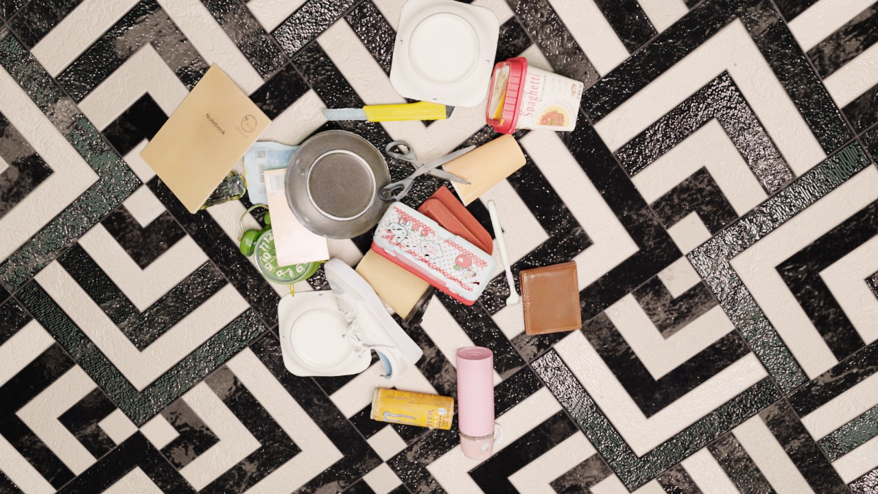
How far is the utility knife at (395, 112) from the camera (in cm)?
104.2
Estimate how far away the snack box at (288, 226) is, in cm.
102.7
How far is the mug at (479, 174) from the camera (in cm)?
103.3
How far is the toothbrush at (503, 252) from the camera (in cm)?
109.0
